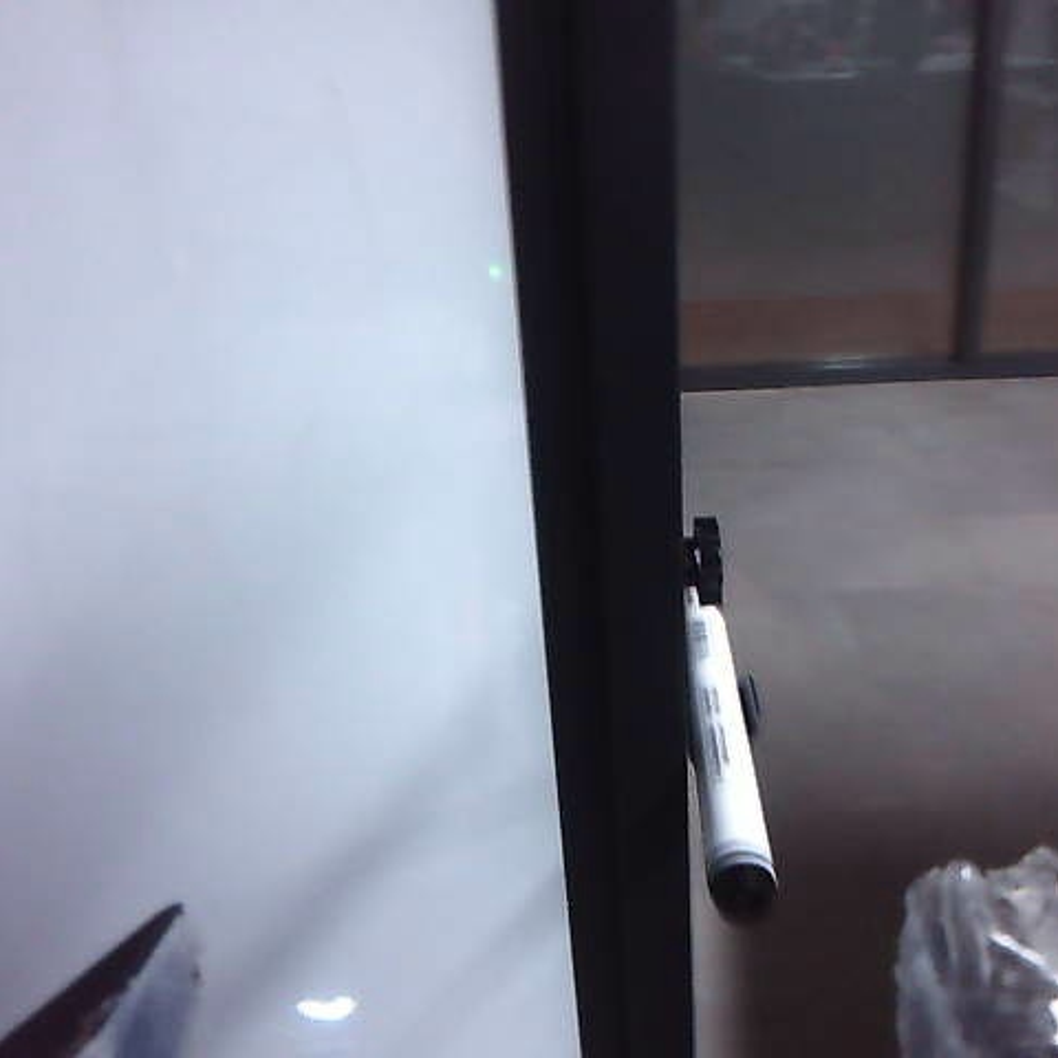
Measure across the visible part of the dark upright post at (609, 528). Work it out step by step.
Physical size ≈ 3.7 cm
Endpoints: (537, 530), (680, 527)
Size in the image = √((680 − 537)² + (530 − 527)²) = 143 px
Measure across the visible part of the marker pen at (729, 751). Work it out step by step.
Physical size ≈ 1.5 cm
Endpoints: (693, 757), (750, 749)
Size in the image = √((750 − 693)² + (757 − 749)²) = 58 px
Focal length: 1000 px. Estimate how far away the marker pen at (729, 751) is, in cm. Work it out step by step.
Depth = focal length × physical size / size in the image = 1000 × 1.5 / 58 = 25.9 cm
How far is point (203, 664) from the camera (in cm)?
27.0
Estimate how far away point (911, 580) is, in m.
2.001
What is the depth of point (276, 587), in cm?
26.1
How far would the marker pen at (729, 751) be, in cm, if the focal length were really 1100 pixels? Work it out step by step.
Depth = focal length × physical size / size in the image = 1100 × 1.5 / 58 = 28.4 cm
